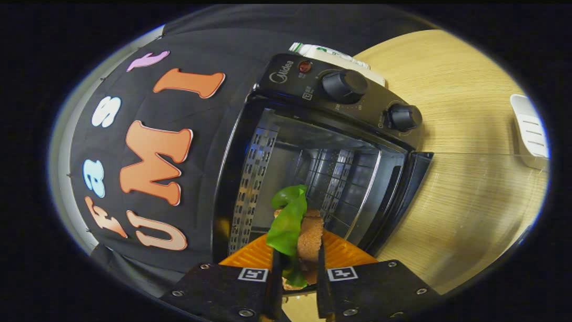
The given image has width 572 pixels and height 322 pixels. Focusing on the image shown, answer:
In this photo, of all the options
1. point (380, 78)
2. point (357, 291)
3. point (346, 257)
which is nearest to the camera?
point (357, 291)

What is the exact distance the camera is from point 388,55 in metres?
0.221

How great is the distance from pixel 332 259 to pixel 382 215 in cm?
11.3

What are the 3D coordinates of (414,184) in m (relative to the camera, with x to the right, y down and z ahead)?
(0.134, 0.025, 0.142)

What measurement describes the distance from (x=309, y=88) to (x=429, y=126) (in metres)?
0.139

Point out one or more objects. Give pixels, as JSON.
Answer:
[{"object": "food", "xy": [297, 228]}, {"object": "toaster oven", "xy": [320, 160]}, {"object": "tabletop", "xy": [463, 187]}]

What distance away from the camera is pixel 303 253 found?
0.098 metres

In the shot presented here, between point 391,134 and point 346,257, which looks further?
point 391,134

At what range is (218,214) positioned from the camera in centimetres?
14.2

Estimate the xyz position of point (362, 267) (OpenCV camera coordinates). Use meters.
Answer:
(0.038, 0.061, 0.065)

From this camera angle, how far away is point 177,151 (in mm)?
494

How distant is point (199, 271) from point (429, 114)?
25.4cm

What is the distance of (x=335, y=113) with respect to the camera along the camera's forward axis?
0.450 feet

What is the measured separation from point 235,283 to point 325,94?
159mm

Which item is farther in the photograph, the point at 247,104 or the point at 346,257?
the point at 247,104

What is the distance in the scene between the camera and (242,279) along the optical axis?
0.201 ft

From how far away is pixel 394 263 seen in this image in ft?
0.198

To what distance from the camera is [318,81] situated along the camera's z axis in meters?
0.130
